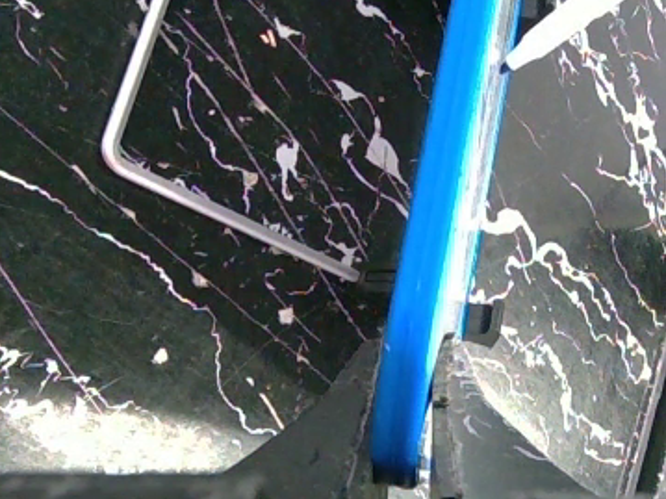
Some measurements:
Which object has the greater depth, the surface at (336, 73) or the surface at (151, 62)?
surface at (336, 73)
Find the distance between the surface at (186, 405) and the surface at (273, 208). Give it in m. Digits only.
0.073
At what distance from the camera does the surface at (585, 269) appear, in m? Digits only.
0.394
